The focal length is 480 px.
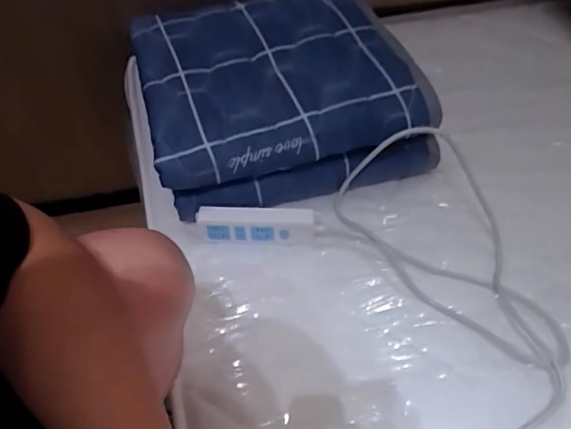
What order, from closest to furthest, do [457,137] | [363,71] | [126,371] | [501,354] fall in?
[126,371] < [501,354] < [363,71] < [457,137]

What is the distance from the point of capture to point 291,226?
695 mm

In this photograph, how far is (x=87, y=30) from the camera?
40.96 inches

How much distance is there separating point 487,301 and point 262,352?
0.314m

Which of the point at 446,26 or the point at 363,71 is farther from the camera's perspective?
the point at 446,26

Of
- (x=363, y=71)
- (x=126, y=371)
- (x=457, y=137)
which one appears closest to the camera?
(x=126, y=371)

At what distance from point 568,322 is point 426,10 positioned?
70.4cm

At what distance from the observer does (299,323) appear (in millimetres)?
638

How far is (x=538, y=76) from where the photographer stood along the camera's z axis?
0.951 meters

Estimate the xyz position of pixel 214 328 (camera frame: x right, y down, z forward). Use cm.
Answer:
(-9.5, 15.3, 63.4)

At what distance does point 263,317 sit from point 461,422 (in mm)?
276

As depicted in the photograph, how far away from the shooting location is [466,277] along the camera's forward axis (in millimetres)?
678

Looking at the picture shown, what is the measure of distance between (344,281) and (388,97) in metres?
0.269

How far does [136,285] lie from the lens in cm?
37.6

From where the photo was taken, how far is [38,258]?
301mm

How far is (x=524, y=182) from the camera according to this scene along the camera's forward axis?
0.787 meters

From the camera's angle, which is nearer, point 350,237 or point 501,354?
point 501,354

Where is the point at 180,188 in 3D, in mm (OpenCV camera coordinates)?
(-148, -36, 686)

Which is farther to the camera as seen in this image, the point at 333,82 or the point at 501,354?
the point at 333,82

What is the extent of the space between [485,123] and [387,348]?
47.4 cm

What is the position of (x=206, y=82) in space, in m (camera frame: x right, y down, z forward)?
(-0.118, -0.195, 0.742)

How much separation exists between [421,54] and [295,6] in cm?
32.4

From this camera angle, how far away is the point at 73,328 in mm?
301
